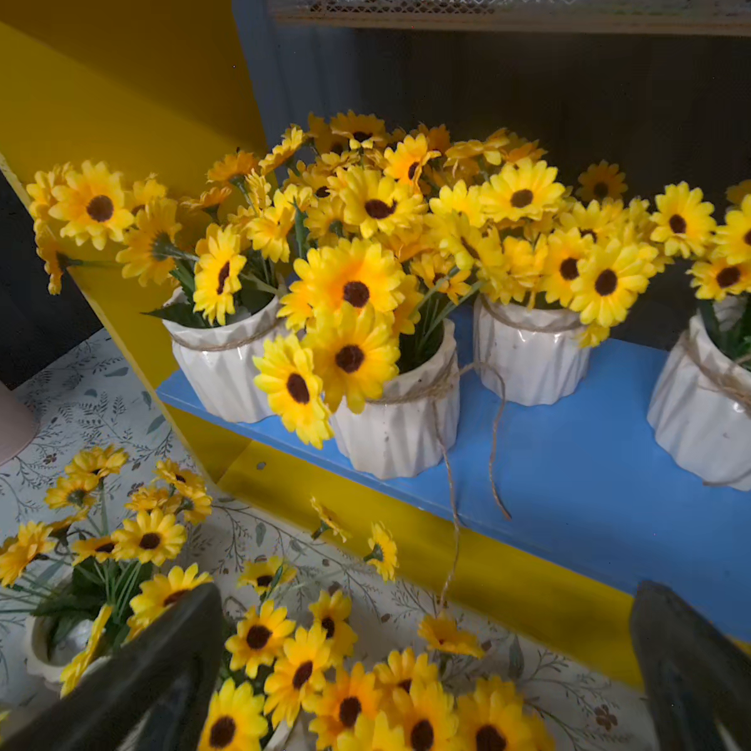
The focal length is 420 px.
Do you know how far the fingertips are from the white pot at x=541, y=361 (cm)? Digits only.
22.3
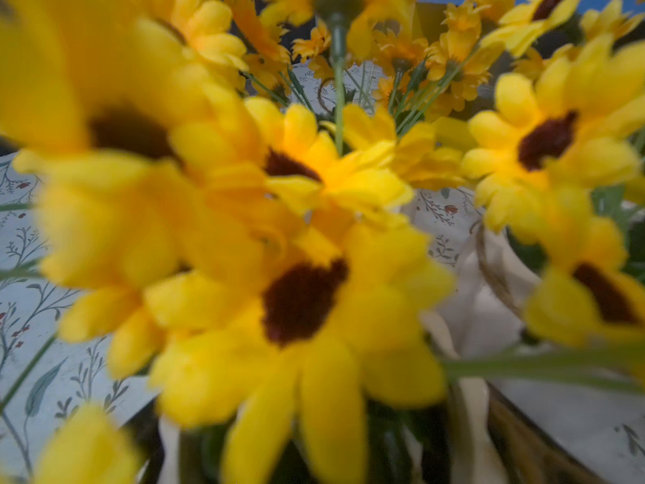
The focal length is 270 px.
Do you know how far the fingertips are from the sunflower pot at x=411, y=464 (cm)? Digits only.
3.0
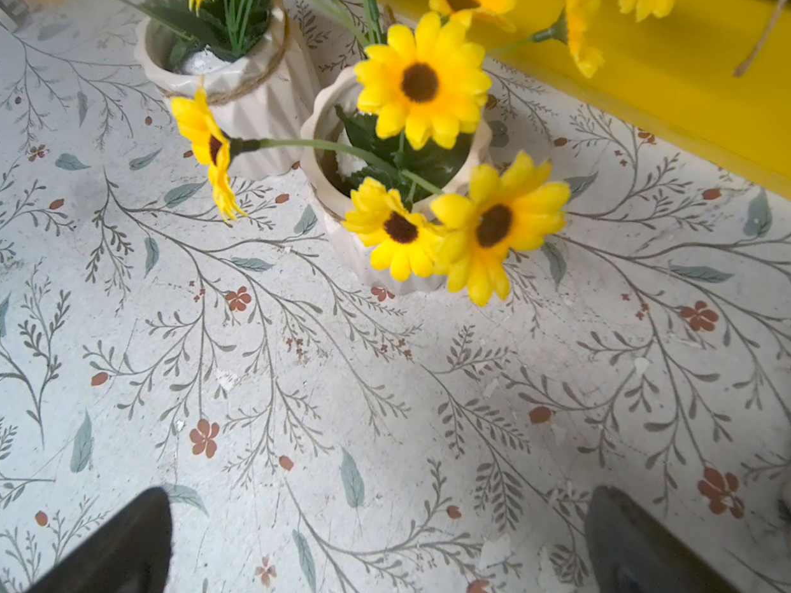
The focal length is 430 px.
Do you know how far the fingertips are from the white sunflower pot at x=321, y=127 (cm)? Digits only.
15.8
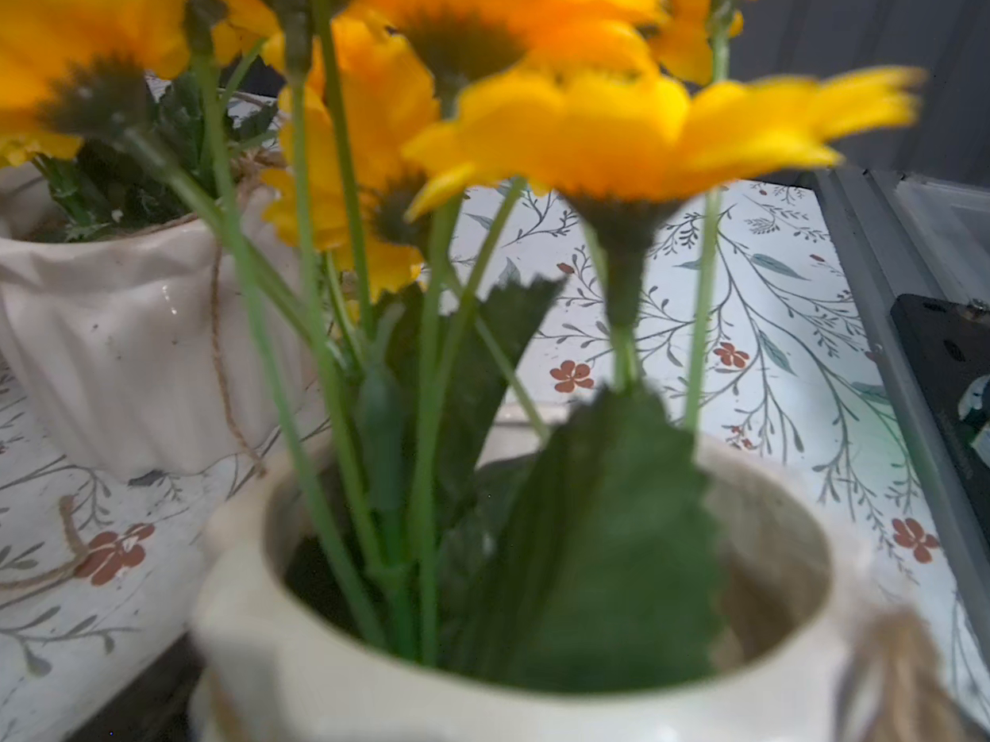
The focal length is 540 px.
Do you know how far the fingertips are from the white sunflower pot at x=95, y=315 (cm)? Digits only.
13.1
